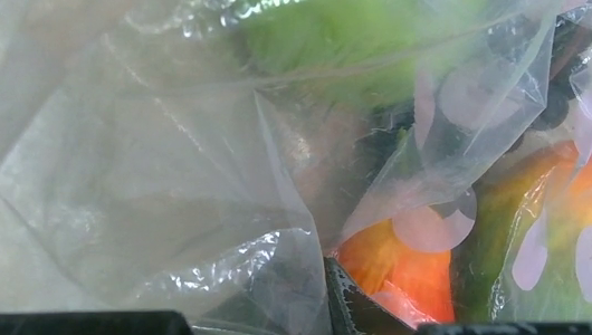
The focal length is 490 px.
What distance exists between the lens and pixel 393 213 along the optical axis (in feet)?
0.465

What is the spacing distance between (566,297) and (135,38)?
0.556ft

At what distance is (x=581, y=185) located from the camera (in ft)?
0.490

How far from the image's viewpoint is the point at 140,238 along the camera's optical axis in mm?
181

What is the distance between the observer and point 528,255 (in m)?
0.145

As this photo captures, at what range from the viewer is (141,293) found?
181 millimetres

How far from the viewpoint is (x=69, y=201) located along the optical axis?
175mm

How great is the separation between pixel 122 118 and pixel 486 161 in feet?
0.415

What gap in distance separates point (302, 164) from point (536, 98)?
0.087 meters

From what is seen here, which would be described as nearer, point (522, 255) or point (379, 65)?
point (522, 255)

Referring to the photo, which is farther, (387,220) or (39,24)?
(39,24)

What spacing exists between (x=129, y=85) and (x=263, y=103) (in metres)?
0.050

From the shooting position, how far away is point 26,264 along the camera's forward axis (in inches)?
6.80

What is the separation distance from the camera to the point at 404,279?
0.139m

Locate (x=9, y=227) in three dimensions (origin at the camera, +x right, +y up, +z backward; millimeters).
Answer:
(-99, -21, -171)

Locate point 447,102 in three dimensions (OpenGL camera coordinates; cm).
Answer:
(4.6, 2.0, -14.6)

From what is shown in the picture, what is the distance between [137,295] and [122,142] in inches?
2.22

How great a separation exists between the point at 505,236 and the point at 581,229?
26 mm

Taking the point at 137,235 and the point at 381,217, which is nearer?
the point at 381,217

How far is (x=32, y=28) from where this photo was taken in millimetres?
170

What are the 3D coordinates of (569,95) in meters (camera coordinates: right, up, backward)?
(0.086, 0.023, -0.148)
